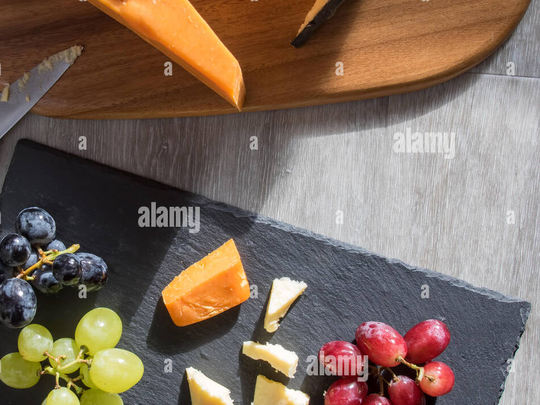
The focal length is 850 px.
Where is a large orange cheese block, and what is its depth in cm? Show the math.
Location: (208, 287)
Endpoints: (169, 315), (240, 263)
Size in pixels = √((240 - 169)² + (315 - 263)²) = 88 px
True size ≈ 5.0 cm
Depth = focal length × true size / size in pixels = 850 × 5.0 / 88 = 48.3 cm
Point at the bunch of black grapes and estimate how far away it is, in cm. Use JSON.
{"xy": [34, 269], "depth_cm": 47.5}
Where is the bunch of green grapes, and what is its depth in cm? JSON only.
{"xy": [79, 359], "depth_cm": 46.0}
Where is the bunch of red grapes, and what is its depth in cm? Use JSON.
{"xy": [398, 384], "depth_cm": 47.7}
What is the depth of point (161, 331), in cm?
50.2
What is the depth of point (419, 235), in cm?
51.0
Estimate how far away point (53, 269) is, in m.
0.463
